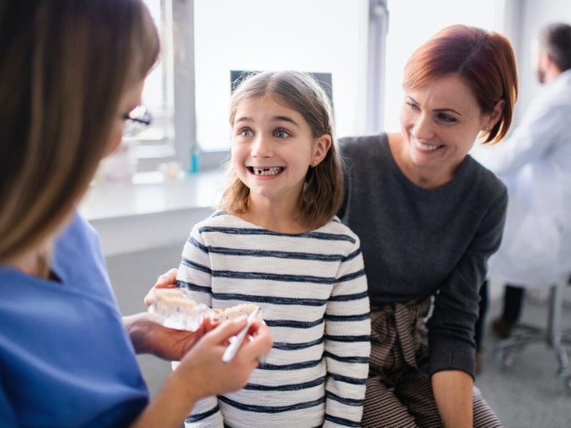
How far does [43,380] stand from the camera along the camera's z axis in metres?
0.61

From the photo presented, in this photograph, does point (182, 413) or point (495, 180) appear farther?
point (495, 180)

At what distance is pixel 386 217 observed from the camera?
1317 millimetres

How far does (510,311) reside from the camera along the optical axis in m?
2.93

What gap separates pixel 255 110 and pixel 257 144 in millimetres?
69

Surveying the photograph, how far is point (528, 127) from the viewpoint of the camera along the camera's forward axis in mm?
2307

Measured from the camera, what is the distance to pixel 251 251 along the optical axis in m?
1.07

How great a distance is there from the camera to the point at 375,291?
1.32 meters

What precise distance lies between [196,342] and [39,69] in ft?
1.71

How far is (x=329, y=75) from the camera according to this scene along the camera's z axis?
5.64ft

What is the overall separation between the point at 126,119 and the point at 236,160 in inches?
15.1

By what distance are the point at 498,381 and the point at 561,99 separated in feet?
4.23

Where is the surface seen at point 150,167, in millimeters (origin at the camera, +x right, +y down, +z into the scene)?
(-505, -173, 1999)

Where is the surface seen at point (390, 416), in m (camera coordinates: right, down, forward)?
(0.23, 0.44, 1.14)

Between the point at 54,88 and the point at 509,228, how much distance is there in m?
2.22

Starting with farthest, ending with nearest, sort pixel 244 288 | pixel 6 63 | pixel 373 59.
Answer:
pixel 373 59
pixel 244 288
pixel 6 63

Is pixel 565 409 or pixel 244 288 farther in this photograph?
pixel 565 409

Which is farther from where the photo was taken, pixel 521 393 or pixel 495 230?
pixel 521 393

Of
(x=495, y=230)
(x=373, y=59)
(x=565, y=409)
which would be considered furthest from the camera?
(x=373, y=59)

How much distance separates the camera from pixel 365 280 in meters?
1.15

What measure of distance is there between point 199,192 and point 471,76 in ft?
3.11

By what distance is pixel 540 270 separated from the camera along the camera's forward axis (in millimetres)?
2296

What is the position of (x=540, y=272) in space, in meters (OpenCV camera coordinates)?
(1.12, 0.26, 2.30)
